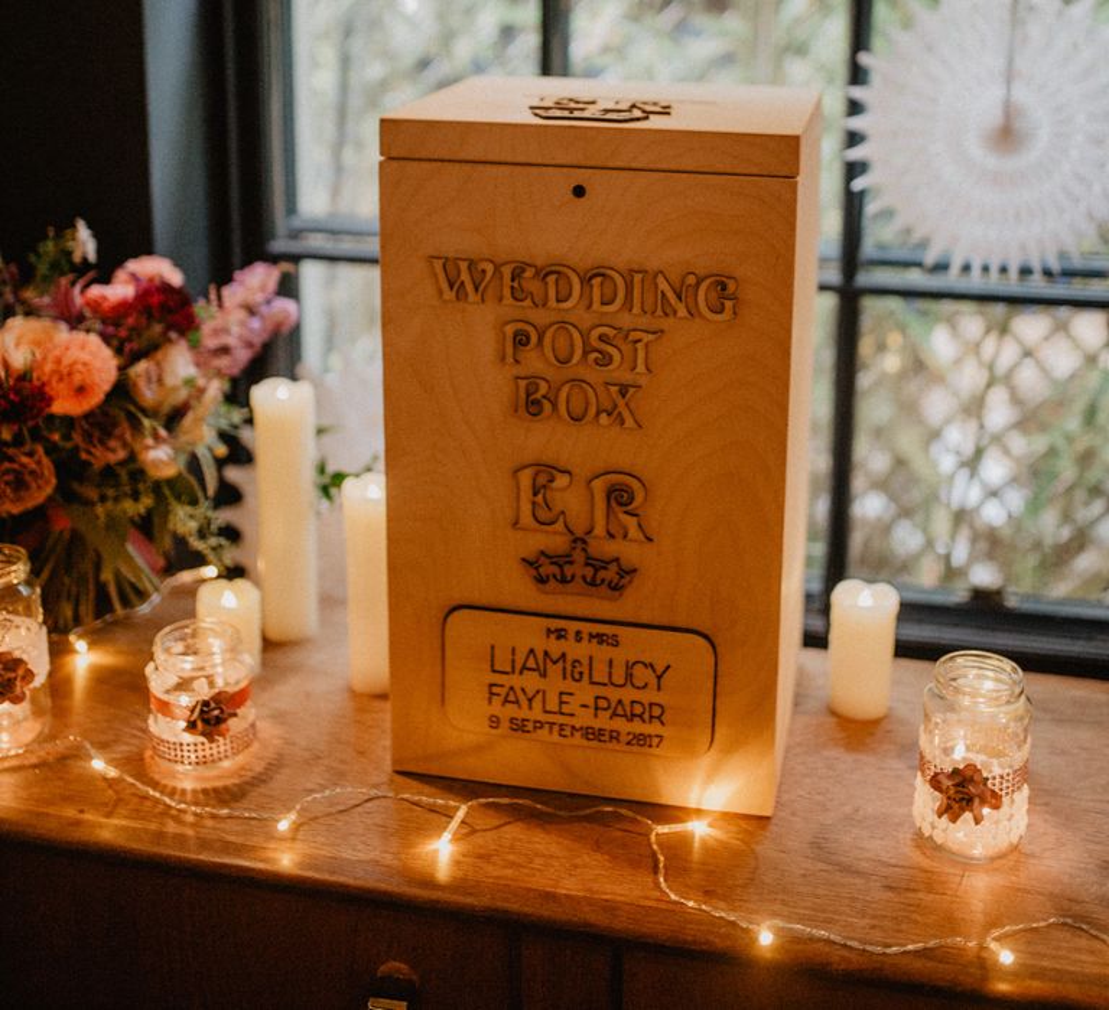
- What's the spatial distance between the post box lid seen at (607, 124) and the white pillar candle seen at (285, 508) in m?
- 0.43 m
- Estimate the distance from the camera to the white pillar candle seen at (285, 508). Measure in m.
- 1.61 m
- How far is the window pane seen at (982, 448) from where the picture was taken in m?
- 1.71 m
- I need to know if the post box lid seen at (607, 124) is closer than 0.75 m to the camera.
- No
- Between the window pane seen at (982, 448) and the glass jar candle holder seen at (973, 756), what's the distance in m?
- 0.37 m
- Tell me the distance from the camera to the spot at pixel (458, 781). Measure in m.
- 1.45 m
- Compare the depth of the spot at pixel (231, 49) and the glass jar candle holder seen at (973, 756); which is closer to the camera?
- The glass jar candle holder seen at (973, 756)
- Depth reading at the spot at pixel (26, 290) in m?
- 1.62 m
